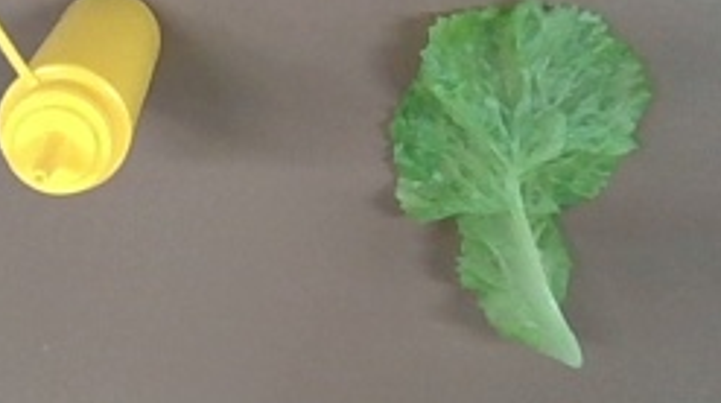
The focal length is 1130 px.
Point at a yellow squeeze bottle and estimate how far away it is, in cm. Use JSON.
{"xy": [74, 97], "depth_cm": 38.6}
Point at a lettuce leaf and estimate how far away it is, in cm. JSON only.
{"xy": [515, 124], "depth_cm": 51.3}
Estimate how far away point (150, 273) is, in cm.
56.6
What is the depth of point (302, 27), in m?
0.525
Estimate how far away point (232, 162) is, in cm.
54.7
